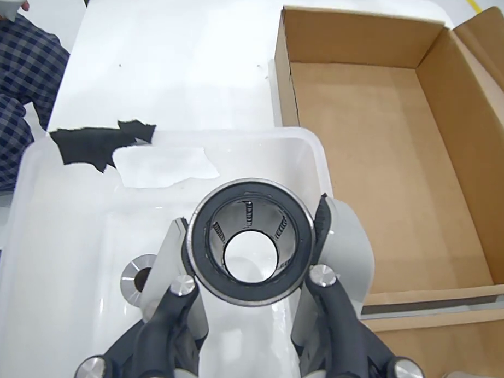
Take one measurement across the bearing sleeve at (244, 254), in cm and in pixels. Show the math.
Real size ≈ 5.0 cm
Edge pixels: (223, 299), (277, 186)
Size in pixels = sqrt((277 - 223)^2 + (299 - 186)^2) = 125 px
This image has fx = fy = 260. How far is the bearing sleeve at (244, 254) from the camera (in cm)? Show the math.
Depth = focal length * real size / size in pixels = 260 * 5.0 / 125 = 10.4 cm
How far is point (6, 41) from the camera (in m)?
0.424
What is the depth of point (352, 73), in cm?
34.0
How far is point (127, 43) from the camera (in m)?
0.336
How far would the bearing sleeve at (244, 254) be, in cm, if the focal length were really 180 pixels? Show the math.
Depth = focal length * real size / size in pixels = 180 * 5.0 / 125 = 7.2 cm
